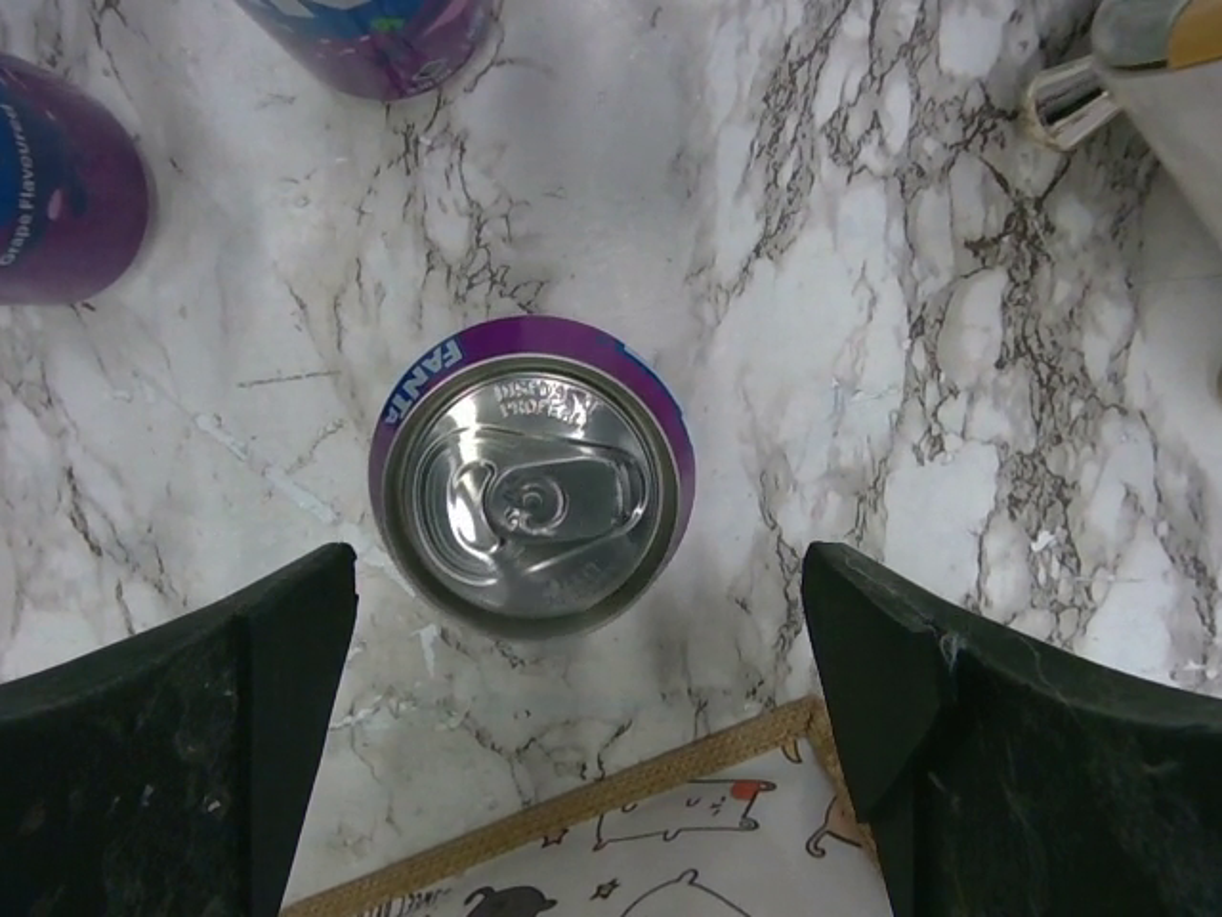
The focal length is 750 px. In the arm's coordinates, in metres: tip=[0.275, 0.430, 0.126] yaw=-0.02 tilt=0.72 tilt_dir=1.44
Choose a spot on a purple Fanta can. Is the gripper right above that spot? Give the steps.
Purple Fanta can: at (375, 48)
Going straight down, the gripper lands at: (580, 554)
Error right in the image ≈ -0.043 m
Error up in the image ≈ 0.109 m
Image right, in the arm's axes = (cos(yaw), sin(yaw)) = (cos(-0.02), sin(-0.02)) = (1.000, -0.020)
Image up, in the arm's axes = (-sin(yaw), cos(yaw)) = (0.020, 1.000)
Move = error right × image right + error up × image up = -0.043 × (1.000, -0.020) + 0.109 × (0.020, 1.000) = (-0.041, 0.110) m
Goal = tip + move = (0.275, 0.430) + (-0.041, 0.110) = (0.234, 0.540) m
Distance to move = √((-0.041)² + 0.110²) = 0.117 m
Lined up (within 0.02 m)? 0.117 ≥ 0.02, so no
